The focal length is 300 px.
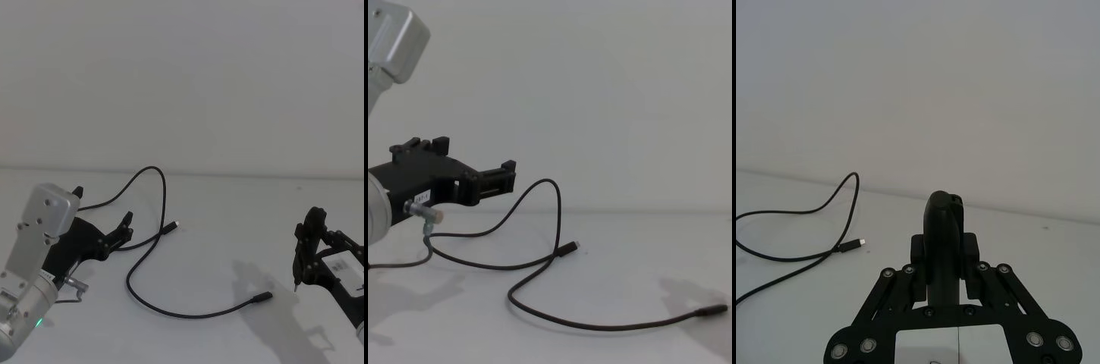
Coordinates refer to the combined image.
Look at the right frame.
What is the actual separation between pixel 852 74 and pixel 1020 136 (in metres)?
0.28

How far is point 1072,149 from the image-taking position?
1.432ft

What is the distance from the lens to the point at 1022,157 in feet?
1.51

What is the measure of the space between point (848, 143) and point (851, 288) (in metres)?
0.28

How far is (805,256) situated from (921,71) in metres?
0.30

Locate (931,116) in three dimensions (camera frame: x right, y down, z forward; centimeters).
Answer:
(2.1, -10.4, 47.2)

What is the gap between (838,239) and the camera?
0.40 metres

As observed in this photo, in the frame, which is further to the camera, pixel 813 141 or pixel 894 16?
pixel 813 141

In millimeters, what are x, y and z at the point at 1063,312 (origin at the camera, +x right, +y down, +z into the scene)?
(152, 137, 302)

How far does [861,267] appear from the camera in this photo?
35.8 cm

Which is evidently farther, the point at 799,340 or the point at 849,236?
the point at 849,236

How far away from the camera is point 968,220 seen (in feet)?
1.43

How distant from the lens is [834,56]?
0.47 metres

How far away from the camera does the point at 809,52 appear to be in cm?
47.9

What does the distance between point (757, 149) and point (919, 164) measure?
1.068ft

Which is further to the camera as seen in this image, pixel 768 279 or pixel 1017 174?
pixel 1017 174

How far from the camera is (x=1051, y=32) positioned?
380 millimetres

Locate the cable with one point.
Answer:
(852, 245)
